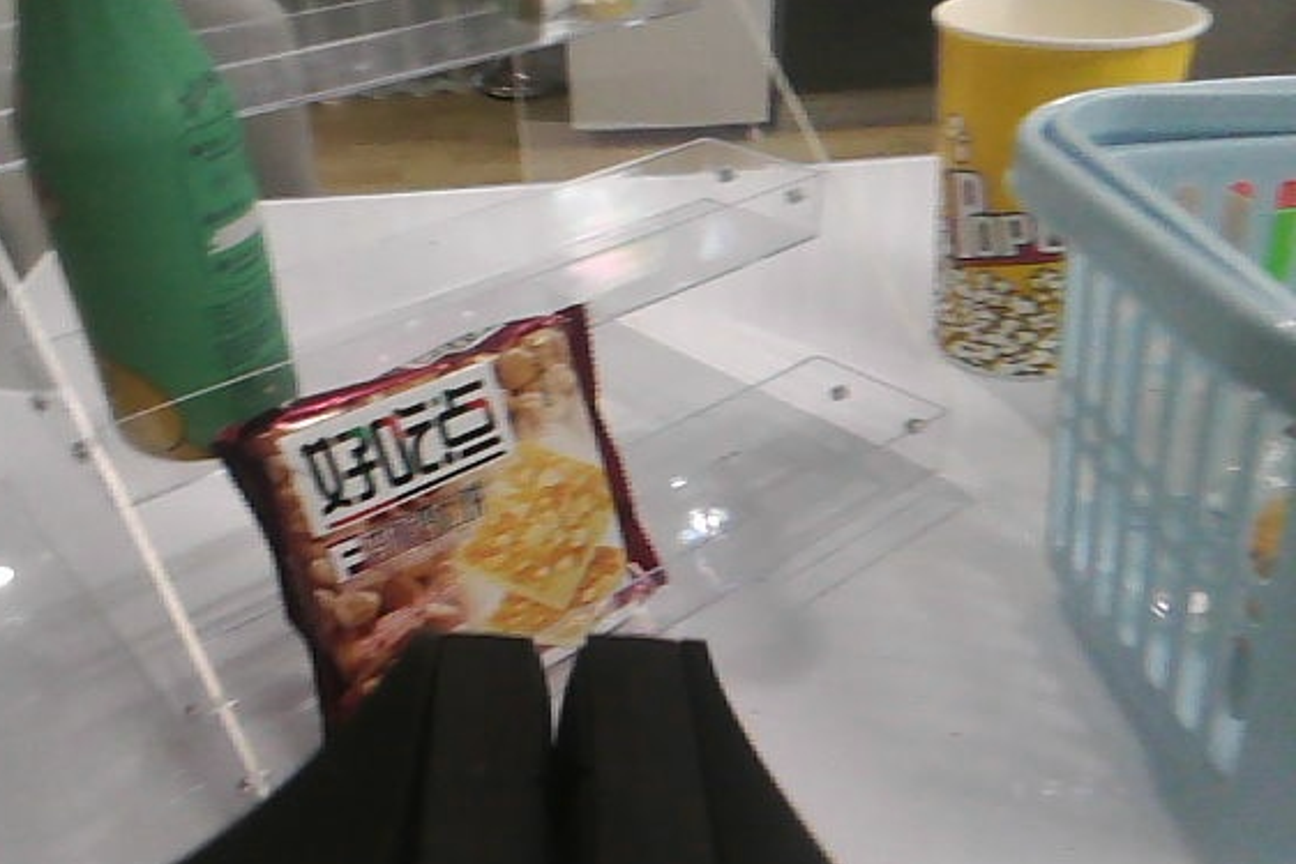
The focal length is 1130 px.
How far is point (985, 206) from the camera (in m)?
0.569
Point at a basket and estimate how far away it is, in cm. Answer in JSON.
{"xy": [1207, 604], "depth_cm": 33.0}
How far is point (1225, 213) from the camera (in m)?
0.413
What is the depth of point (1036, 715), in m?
0.403
